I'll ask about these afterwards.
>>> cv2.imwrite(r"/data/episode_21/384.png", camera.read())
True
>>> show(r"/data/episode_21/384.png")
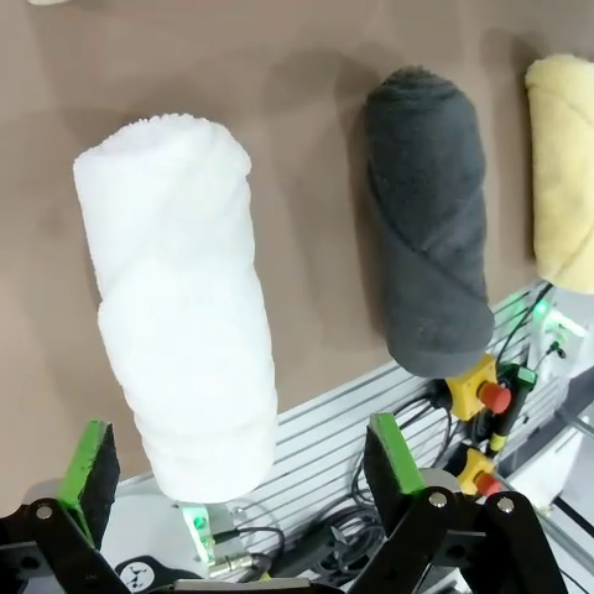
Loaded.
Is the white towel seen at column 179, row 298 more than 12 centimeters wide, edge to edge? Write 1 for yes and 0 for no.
0
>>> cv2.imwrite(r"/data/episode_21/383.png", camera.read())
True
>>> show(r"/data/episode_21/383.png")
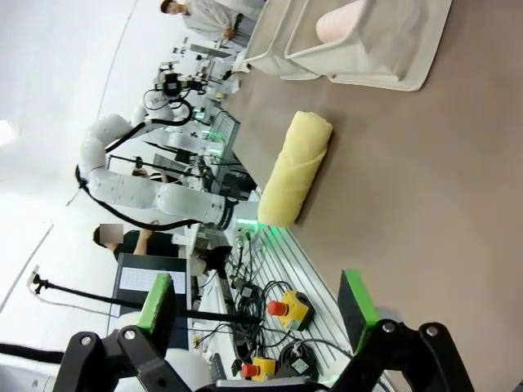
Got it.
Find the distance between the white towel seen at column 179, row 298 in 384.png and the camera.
From where the picture was taken, the white towel seen at column 179, row 298 in 384.png is about 19.2 centimeters away.
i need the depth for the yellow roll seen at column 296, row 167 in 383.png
The camera depth at the yellow roll seen at column 296, row 167 in 383.png is 52.2 centimeters.
